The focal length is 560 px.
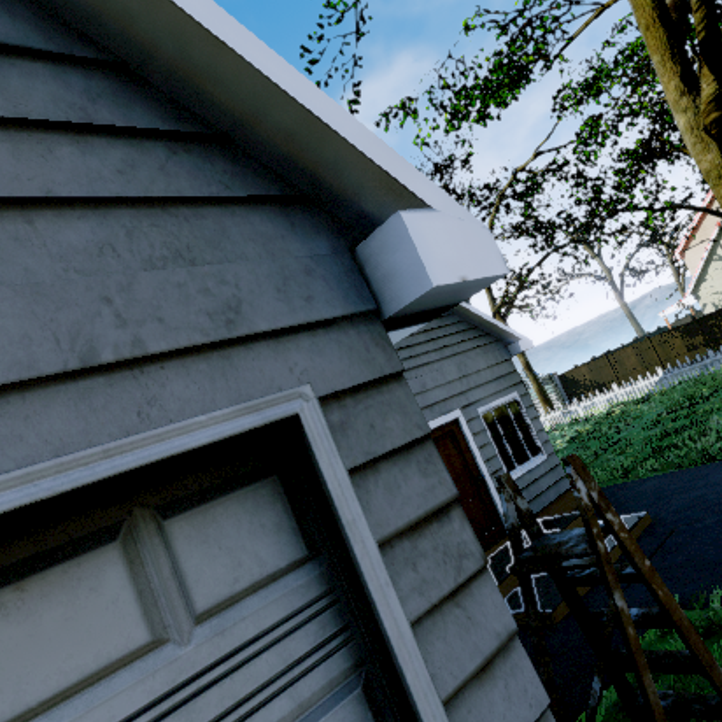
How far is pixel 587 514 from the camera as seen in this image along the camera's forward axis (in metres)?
3.01

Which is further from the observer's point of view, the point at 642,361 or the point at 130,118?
the point at 642,361

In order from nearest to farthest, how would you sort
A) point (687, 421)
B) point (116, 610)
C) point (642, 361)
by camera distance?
point (116, 610), point (687, 421), point (642, 361)

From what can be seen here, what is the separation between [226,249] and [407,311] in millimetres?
707

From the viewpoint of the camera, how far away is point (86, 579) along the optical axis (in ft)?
4.49

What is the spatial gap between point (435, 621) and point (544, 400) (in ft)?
94.1

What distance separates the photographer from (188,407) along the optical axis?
1539mm

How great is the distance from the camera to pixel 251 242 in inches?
75.0

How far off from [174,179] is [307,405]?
843mm

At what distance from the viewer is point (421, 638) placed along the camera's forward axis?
1714 mm

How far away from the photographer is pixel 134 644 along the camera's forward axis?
1376mm

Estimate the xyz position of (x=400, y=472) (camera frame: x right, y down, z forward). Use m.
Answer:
(0.13, 0.38, 1.90)

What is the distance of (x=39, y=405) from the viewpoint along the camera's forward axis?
1.33m

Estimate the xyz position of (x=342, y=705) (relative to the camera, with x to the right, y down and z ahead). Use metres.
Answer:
(-0.05, 1.00, 1.62)

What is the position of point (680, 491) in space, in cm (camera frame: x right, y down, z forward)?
(532, 217, 925)

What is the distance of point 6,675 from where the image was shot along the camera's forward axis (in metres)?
1.22

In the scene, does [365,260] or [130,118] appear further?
[365,260]

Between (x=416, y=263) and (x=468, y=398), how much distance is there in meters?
8.31

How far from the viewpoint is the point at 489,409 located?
33.7 ft

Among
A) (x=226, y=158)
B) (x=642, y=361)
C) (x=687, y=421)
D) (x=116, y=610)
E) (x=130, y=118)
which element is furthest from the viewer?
(x=642, y=361)

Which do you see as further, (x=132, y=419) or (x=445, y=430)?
(x=445, y=430)

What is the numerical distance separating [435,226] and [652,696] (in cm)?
251

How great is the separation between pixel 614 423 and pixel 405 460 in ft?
65.0
